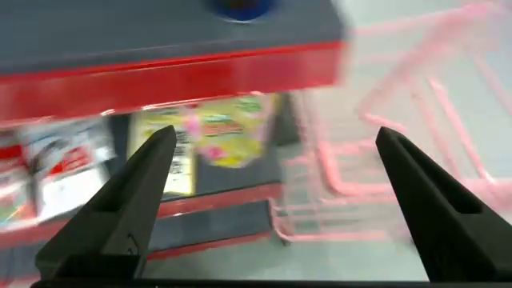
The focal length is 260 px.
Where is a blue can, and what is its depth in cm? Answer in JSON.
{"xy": [242, 14], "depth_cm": 20.7}
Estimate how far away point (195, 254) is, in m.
1.013
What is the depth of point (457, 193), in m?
0.086
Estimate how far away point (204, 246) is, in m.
0.949
